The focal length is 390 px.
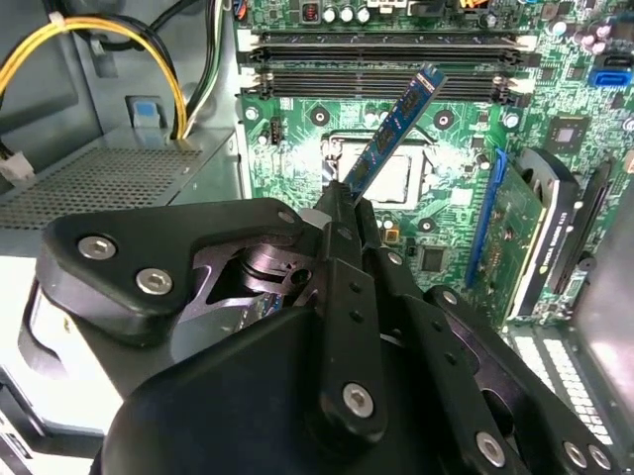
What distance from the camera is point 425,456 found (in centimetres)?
6.8

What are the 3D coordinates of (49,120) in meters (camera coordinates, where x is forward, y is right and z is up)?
(0.230, -0.158, 0.068)

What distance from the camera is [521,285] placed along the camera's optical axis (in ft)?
0.69

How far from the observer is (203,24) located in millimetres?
232

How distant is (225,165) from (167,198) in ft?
0.24

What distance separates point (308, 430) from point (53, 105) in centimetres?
25.5

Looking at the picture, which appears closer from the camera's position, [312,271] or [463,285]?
[312,271]

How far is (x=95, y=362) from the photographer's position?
0.220 ft

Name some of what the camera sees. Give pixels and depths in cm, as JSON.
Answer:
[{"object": "green motherboard", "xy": [297, 139], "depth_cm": 25.4}]

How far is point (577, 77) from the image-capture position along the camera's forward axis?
21.2 cm

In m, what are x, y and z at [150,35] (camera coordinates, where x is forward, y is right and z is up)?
(0.193, -0.082, 0.099)

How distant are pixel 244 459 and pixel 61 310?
0.04 m

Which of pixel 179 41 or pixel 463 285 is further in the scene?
pixel 463 285

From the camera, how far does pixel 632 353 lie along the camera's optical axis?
0.783 feet

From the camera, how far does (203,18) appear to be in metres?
0.23

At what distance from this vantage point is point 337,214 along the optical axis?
140 millimetres

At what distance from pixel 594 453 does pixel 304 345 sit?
0.07m

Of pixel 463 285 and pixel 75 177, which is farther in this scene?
pixel 463 285
